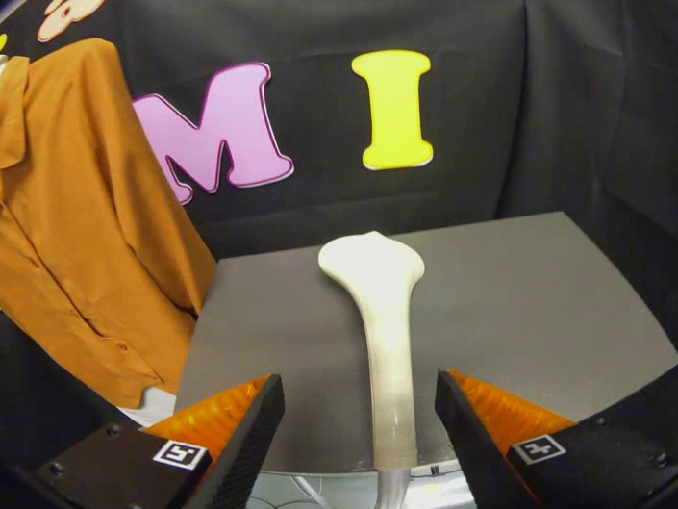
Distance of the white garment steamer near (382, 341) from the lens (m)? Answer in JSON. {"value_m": 0.245}
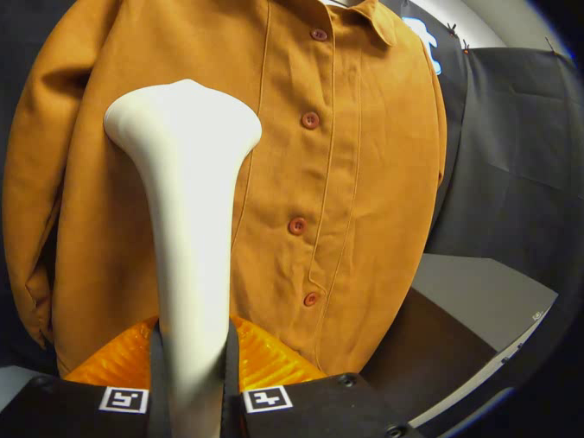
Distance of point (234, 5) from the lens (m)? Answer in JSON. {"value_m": 0.172}
